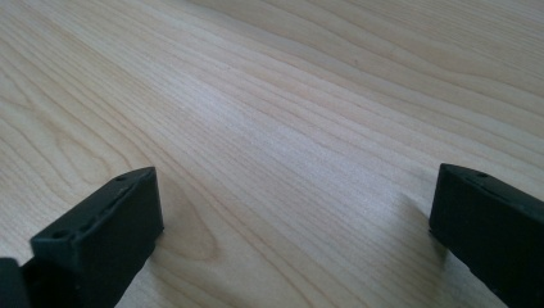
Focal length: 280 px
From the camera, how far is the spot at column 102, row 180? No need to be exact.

Relative to the camera, the spot at column 102, row 180 sits at a depth of 10 cm.

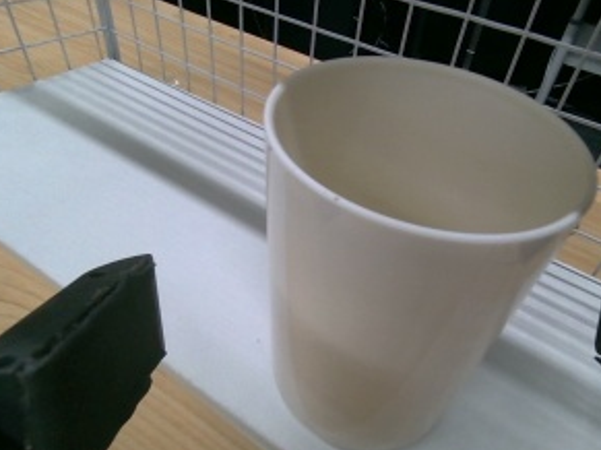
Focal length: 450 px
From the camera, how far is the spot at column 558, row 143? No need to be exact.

Relative to the camera, the spot at column 558, row 143 sits at a depth of 10 cm.

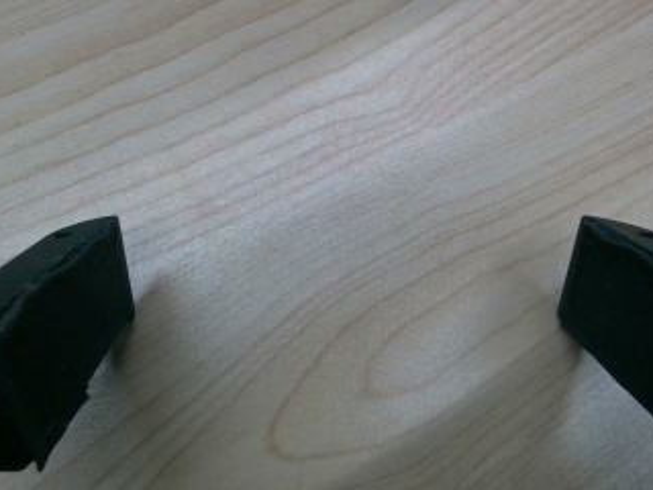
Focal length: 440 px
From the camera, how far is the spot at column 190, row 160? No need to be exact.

Relative to the camera, the spot at column 190, row 160 sits at a depth of 11 cm.

